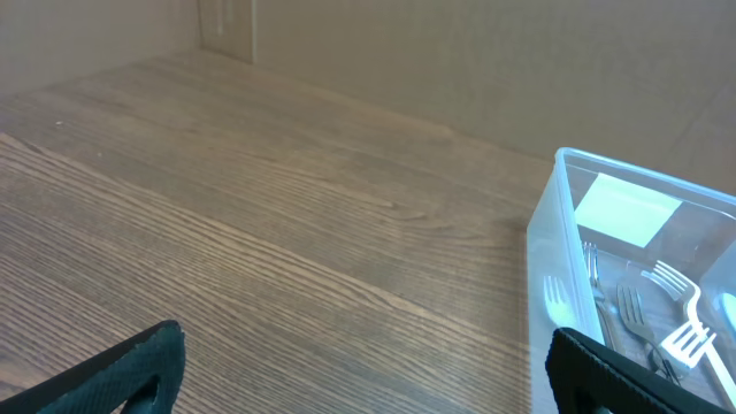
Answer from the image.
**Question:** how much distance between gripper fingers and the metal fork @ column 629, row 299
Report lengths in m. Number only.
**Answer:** 0.370

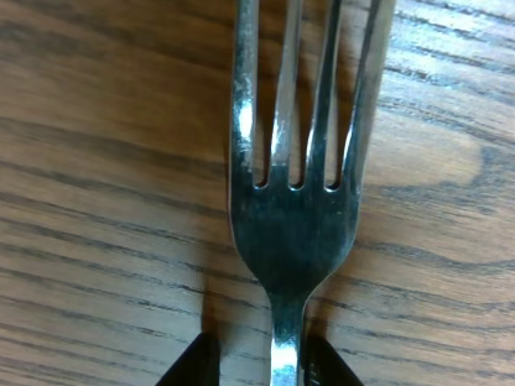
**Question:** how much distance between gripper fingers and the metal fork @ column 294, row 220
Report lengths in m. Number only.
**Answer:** 0.037

